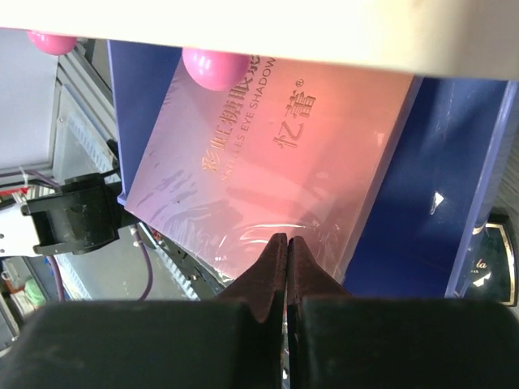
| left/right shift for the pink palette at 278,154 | 4 mm left. |
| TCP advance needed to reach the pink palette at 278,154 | 42 mm. |
